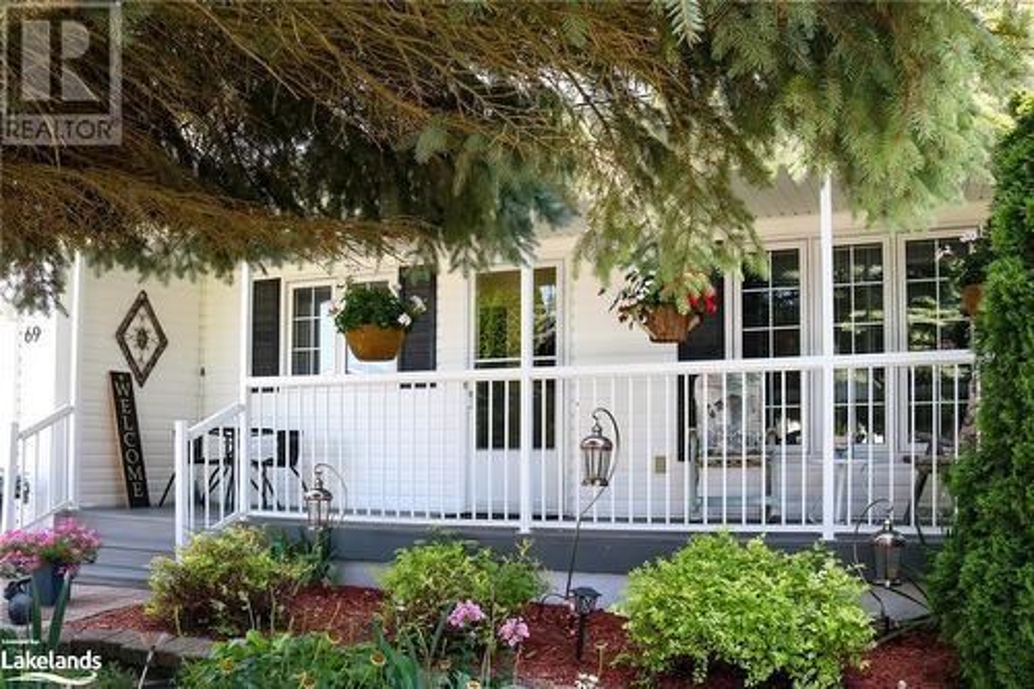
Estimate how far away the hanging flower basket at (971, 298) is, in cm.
598.4
